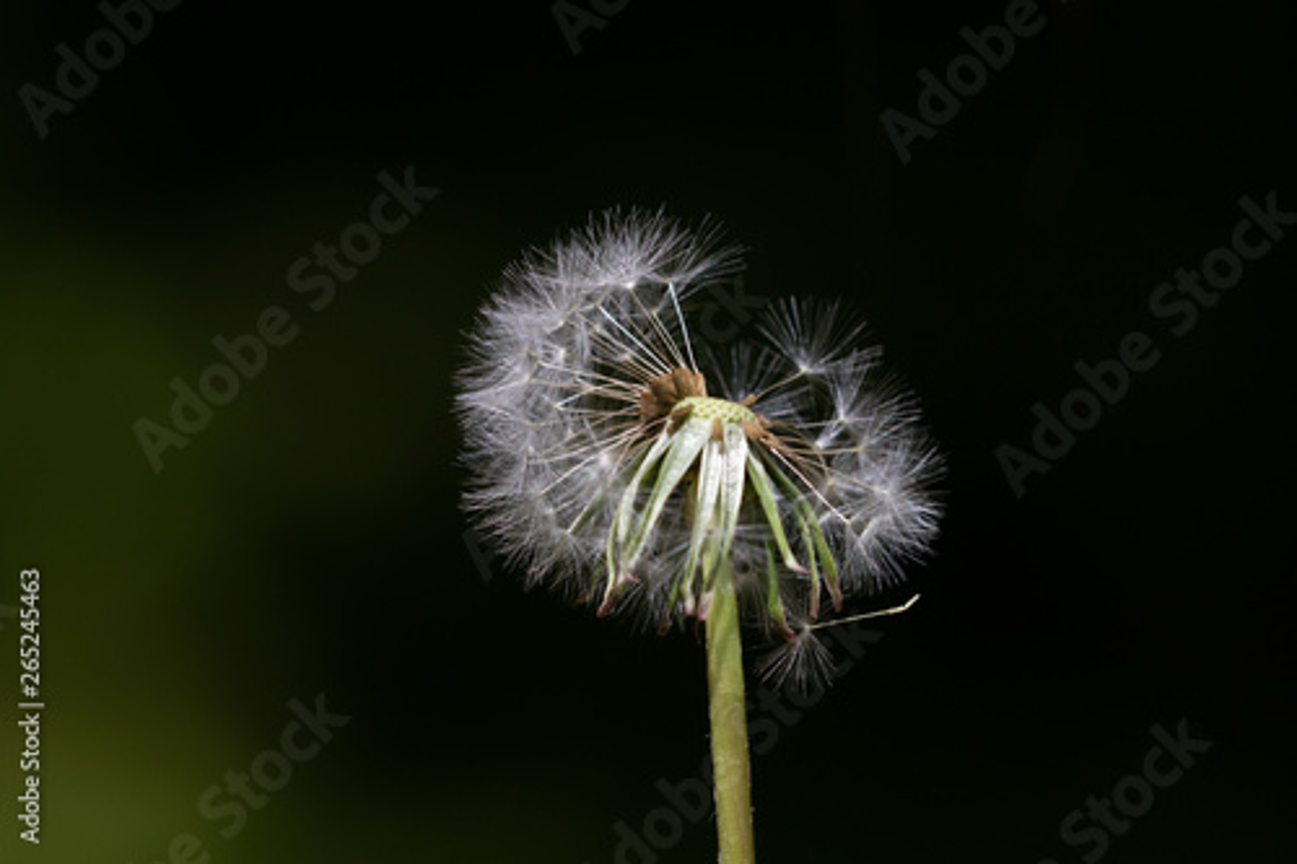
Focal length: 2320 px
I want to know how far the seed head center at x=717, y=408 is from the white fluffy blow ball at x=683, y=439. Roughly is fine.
approx. 5mm
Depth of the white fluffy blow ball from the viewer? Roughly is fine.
approx. 196mm
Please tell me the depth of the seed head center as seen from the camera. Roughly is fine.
approx. 199mm
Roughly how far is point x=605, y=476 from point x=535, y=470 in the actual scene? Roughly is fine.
approx. 10mm
